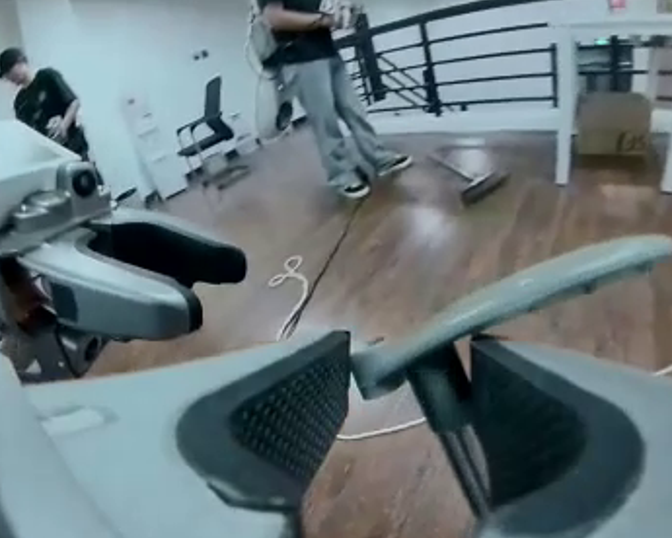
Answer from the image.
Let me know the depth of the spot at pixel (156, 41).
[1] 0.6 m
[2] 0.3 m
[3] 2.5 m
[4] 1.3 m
3
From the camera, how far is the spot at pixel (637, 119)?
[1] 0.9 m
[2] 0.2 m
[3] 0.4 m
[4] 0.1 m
1
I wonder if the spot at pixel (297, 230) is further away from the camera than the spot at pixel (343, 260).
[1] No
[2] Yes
2
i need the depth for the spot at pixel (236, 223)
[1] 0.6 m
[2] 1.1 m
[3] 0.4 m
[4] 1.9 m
4
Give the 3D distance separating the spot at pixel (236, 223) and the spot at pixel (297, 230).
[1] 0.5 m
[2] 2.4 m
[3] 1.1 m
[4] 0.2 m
1
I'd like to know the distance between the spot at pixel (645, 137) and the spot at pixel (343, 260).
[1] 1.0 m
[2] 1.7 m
2
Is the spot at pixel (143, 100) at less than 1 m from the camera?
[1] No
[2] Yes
1
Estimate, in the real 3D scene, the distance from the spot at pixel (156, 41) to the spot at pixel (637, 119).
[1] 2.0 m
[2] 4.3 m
2
